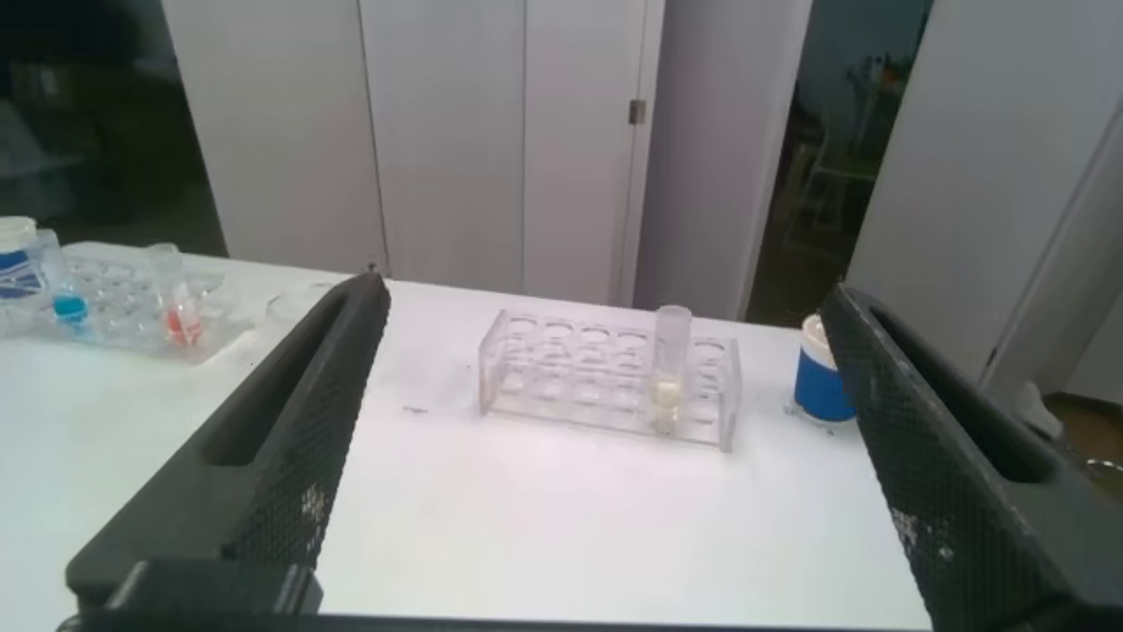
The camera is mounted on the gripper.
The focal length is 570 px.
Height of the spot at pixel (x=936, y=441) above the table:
299 mm
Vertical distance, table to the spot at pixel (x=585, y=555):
0 mm
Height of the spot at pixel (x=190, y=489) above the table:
300 mm
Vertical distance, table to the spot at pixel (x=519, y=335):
64 mm
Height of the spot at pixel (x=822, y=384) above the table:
48 mm
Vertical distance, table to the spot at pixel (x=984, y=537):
295 mm
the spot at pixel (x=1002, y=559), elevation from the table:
295 mm
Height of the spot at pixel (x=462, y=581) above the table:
0 mm
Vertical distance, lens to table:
355 mm
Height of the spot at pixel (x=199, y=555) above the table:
300 mm
